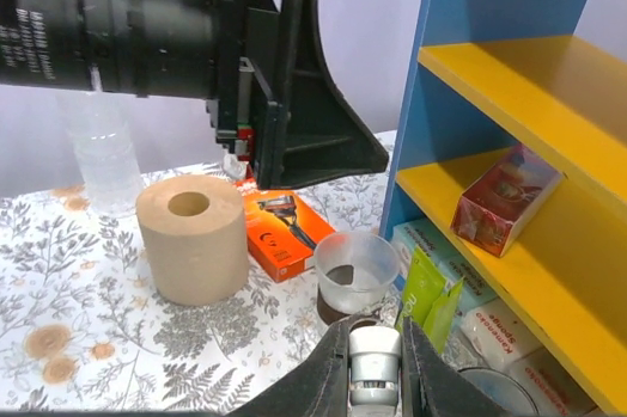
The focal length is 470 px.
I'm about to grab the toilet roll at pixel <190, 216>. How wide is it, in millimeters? I'd put it at 99 mm.
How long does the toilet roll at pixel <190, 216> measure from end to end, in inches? I'd put the toilet roll at pixel <190, 216> at 5.6 in.
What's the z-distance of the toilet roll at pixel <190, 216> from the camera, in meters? Approximately 0.467 m.
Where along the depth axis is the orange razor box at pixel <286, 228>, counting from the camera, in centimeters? Close to 59.9 cm.
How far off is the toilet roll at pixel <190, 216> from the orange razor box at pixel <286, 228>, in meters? It comes to 0.149 m.
